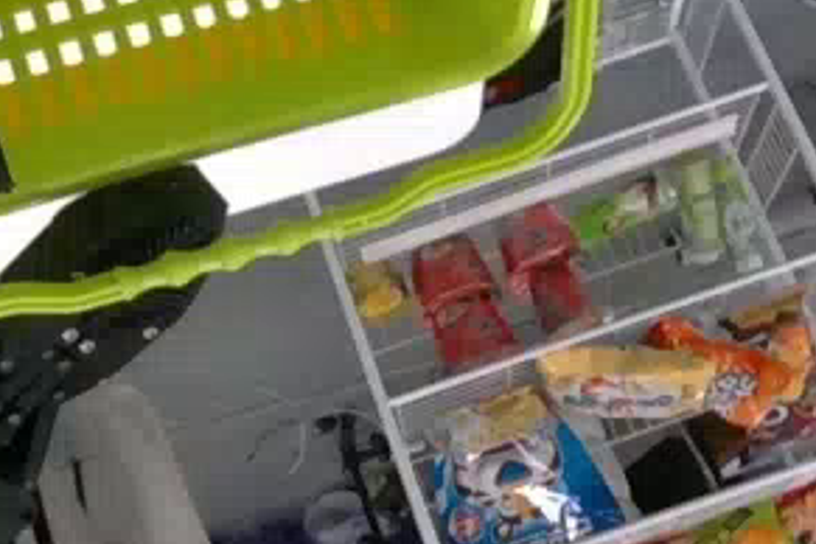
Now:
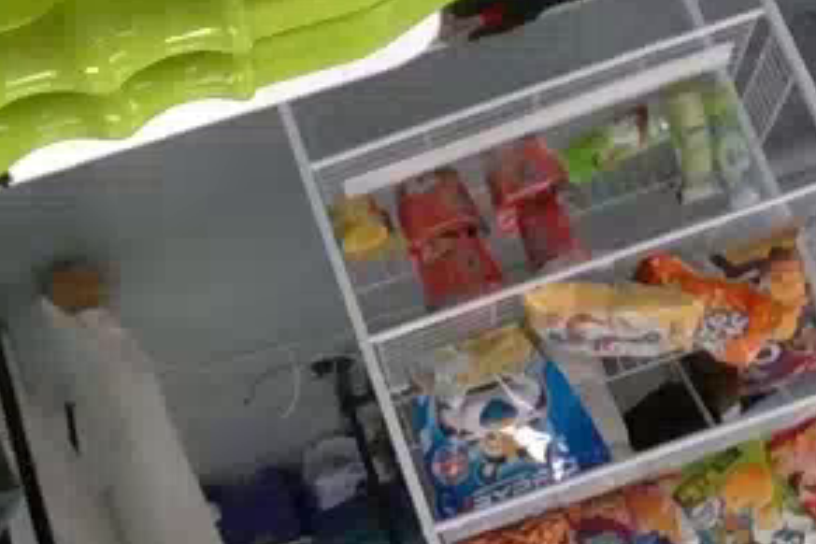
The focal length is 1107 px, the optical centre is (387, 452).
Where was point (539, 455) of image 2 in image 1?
[554, 515]
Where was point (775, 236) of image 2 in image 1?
[781, 302]
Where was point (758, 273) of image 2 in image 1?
[766, 337]
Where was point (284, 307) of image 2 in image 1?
[291, 364]
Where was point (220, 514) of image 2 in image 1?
out of view
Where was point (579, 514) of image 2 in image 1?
out of view
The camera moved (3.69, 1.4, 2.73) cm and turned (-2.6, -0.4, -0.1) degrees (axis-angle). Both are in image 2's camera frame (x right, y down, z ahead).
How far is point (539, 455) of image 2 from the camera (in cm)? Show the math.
In image 1: (554, 515)
Lens distortion: small
Without the rotation = (554, 515) rotated by (2.6, 0.4, 0.1) degrees = (562, 465)
Shift in x = 562 − 539 = 23 px
Pixels from centre = 562 − 387 = 175 px
Depth = (focal length × move right − pixels from centre × move ahead) ÷ shift = (1107 × 3.69 − 175 × 2.73) ÷ 23 = (4084.83 − 477.75) ÷ 23 = 3607.08 ÷ 23 = 156.8 cm
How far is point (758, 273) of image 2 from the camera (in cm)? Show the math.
In image 1: (766, 337)
Lens distortion: small
Without the rotation = (766, 337) rotated by (2.6, 0.4, 0.1) degrees = (777, 286)
Shift in x = 777 − 758 = 19 px
Pixels from centre = 777 − 387 = 390 px
Depth = (focal length × move right − pixels from centre × move ahead) ÷ shift = (1107 × 3.69 − 390 × 2.73) ÷ 19 = (4084.83 − 1064.7) ÷ 19 = 3020.13 ÷ 19 = 159.0 cm
